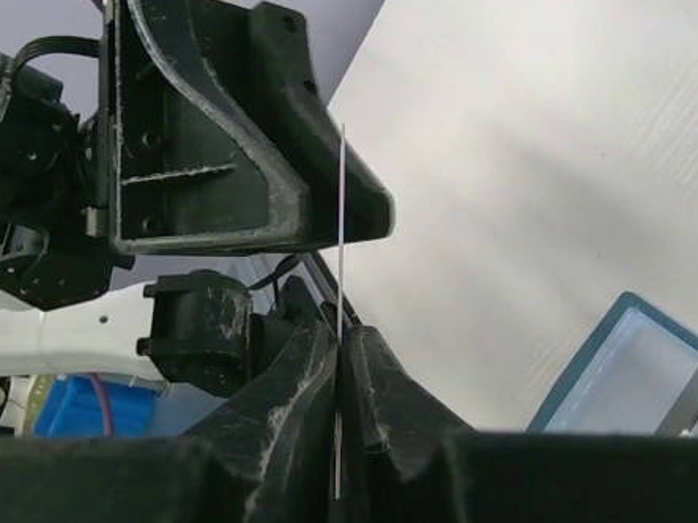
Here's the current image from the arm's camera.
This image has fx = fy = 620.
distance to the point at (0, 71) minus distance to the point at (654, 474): 21.8 cm.
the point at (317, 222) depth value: 17.5 cm.
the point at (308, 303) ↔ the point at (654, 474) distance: 51.9 cm.
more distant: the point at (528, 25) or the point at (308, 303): The point at (308, 303).
